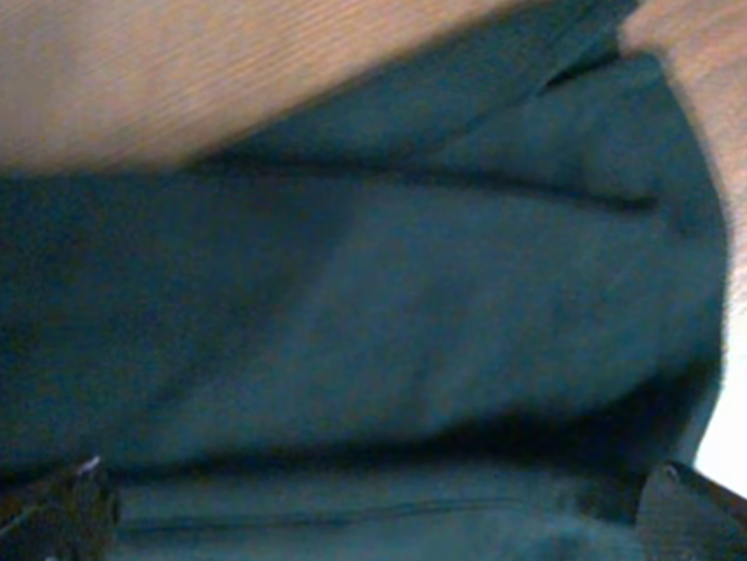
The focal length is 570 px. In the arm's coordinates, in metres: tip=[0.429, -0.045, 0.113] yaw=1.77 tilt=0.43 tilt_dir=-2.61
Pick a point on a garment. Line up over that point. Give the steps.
Garment: at (365, 328)
Going straight down, the gripper lands at: (426, 365)
Error right in the picture ≈ -0.023 m
Error up in the picture ≈ 0.013 m
Picture right, in the arm's axes = (cos(yaw), sin(yaw)) = (cos(1.77), sin(1.77)) = (-0.198, 0.980)
Picture up, in the arm's axes = (-sin(yaw), cos(yaw)) = (-0.980, -0.198)
Move = error right × picture right + error up × picture up = -0.023 × (-0.198, 0.980) + 0.013 × (-0.980, -0.198) = (-0.008, -0.025) m
Goal = tip + move = (0.429, -0.045) + (-0.008, -0.025) = (0.421, -0.070) m
Length of the move = √((-0.008)² + (-0.025)²) = 0.026 m
Lined up before the move (within 0.02 m)? 0.026 ≥ 0.02, so no
